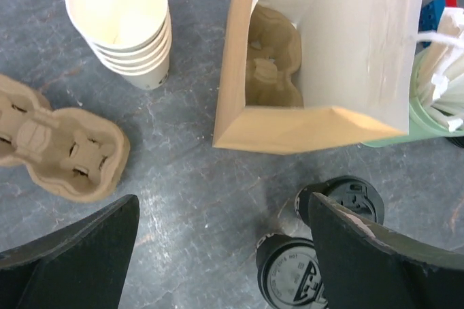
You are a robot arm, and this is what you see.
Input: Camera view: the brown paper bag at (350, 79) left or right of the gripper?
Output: Right
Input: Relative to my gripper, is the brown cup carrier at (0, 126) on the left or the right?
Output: Left
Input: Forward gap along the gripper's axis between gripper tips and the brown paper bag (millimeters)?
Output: Approximately 151 millimetres
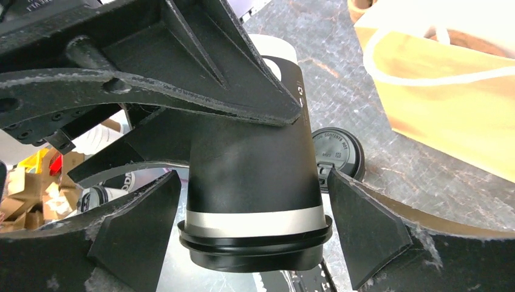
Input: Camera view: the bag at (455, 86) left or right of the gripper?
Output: Right
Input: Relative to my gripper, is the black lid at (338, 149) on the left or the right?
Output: Right
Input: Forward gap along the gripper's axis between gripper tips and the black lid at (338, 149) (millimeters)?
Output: Approximately 130 millimetres
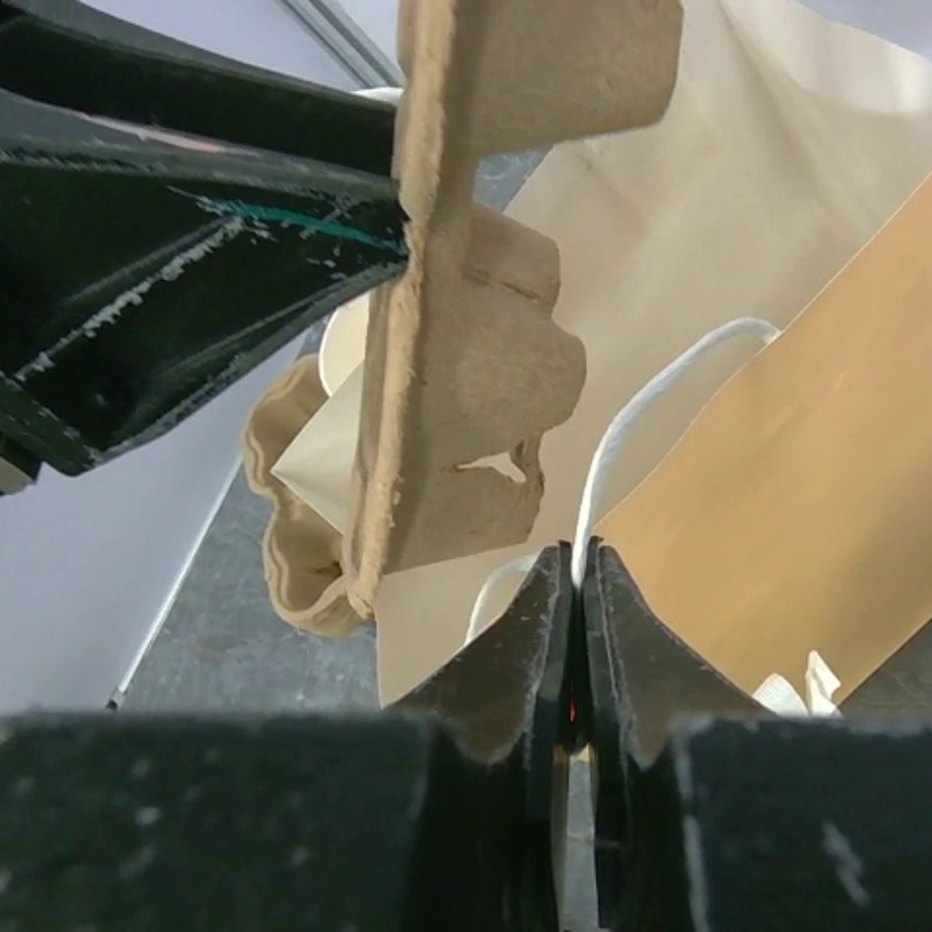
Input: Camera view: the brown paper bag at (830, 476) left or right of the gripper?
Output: Right
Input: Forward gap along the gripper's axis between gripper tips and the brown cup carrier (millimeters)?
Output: Approximately 44 millimetres
